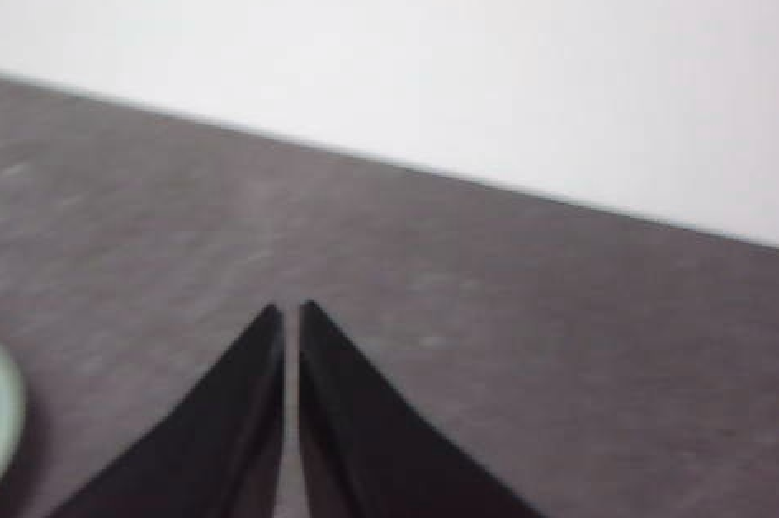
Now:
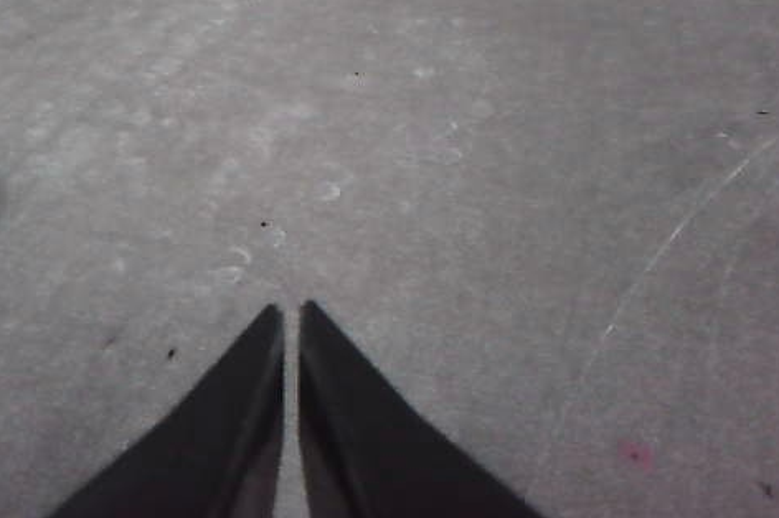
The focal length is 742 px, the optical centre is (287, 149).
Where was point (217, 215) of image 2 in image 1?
hidden
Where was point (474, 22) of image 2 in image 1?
[486, 287]
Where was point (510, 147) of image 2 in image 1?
[503, 445]
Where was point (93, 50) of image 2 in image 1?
[146, 274]
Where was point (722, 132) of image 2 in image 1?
[694, 454]
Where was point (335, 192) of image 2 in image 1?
hidden
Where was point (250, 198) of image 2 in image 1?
hidden
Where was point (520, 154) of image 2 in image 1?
[511, 454]
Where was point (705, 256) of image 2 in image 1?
out of view
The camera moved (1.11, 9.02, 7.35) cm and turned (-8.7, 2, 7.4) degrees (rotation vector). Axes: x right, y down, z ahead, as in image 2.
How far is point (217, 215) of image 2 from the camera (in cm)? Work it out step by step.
Match in image 1: hidden, so can't triangulate
Estimated depth ≈ 34.4 cm
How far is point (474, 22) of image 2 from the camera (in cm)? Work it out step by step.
Match in image 1: (486, 287)
Lens distortion: small
Without the rotation = (486, 287) rotated by (8.7, -2, -7.4) degrees = (464, 148)
Shift in y = 148 − 22 = 126 px
Pixels from centre = 148 − 149 = -1 px
Depth = (focal length × move down − pixels from centre × move ahead) ÷ shift = (742 × 9.02 − (-1) × 7.35) ÷ 126 = (6692.84 − (-7.35)) ÷ 126 = 6700.19 ÷ 126 = 53.2 cm
